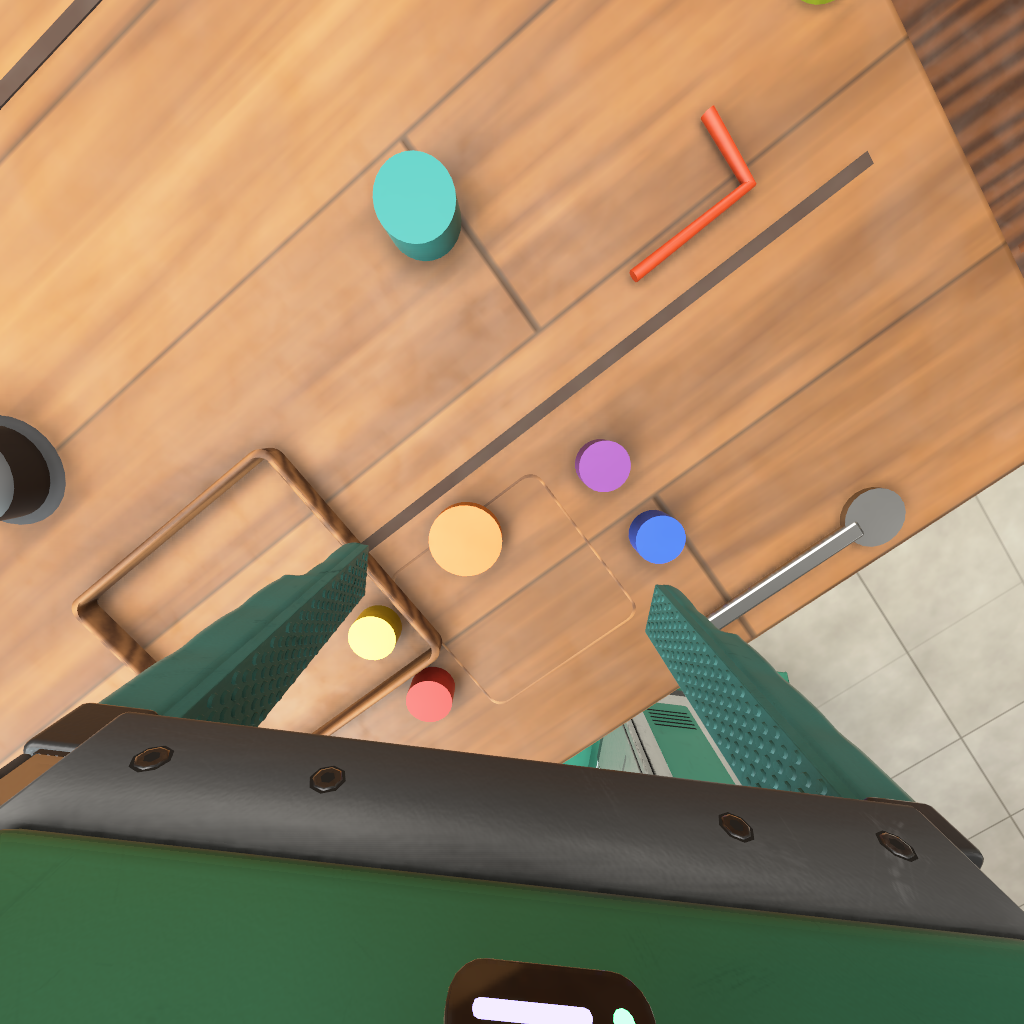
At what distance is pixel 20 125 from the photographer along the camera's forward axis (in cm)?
25.5

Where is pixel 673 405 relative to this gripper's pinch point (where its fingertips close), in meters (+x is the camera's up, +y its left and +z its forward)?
(0.103, -0.104, 0.084)

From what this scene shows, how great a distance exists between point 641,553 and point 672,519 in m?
0.029

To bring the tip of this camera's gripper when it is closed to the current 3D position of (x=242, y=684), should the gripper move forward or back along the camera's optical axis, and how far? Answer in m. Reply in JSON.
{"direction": "back", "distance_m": 0.099}

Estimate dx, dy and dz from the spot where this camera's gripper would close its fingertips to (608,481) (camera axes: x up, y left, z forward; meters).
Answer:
(0.054, -0.061, 0.076)

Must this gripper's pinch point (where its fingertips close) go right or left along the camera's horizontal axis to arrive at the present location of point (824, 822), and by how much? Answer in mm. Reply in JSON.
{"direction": "right", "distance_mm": 48}

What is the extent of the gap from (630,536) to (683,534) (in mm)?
33

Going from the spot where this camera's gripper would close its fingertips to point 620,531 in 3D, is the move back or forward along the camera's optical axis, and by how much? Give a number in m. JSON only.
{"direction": "forward", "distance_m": 0.102}

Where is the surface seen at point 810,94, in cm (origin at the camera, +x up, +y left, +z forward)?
(23.5, -16.8, 25.4)

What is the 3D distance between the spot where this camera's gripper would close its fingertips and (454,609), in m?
0.124

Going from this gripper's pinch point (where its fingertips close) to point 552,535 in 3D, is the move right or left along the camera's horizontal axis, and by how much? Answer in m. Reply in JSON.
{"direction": "right", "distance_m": 0.028}

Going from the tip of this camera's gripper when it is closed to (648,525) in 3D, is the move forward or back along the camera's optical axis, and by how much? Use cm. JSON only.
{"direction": "forward", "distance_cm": 8.2}

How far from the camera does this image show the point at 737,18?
24.7 cm

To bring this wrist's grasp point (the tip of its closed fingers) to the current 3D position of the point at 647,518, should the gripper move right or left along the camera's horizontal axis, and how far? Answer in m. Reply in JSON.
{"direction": "right", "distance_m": 0.088}

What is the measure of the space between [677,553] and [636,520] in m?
0.033

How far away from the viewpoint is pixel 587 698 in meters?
0.334

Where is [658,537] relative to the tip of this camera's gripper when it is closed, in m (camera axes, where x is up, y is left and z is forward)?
(0.019, -0.095, 0.084)

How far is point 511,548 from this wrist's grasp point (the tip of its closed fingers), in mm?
104

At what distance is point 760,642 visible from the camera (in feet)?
3.940

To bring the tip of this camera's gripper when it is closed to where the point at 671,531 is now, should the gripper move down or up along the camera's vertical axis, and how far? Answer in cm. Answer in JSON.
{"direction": "up", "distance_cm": 2.3}
